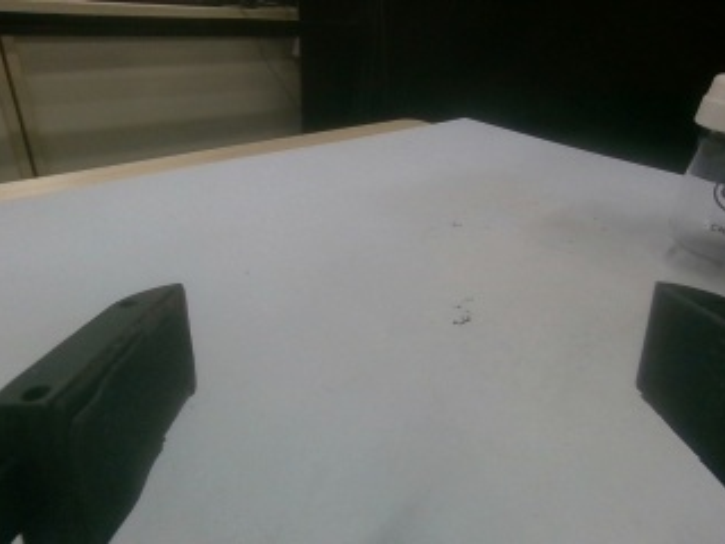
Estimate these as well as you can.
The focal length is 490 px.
(1) distance camera the spot at pixel (329, 80)
Answer in mm. No need to be exact. Number only.
Solution: 1658
(2) The spot at pixel (658, 82) vs the spot at pixel (393, 343): how much deeper into the scene is the first, in mm? No need to be exact. Number only.
Solution: 420
(3) Estimate depth: the spot at pixel (313, 218). Answer in mm. No need to be exact. Number only.
Solution: 378
